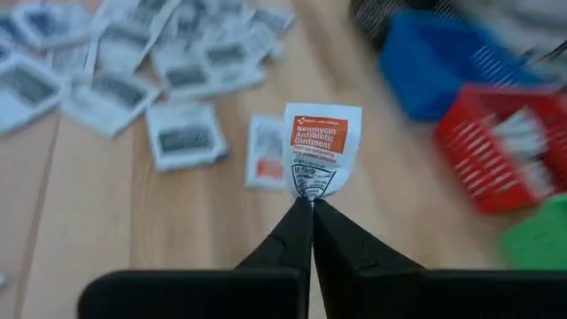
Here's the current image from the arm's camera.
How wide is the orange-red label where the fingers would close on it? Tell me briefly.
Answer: It measures about 12 millimeters.
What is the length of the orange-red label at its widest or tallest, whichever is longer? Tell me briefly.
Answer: It comes to about 20 millimeters.
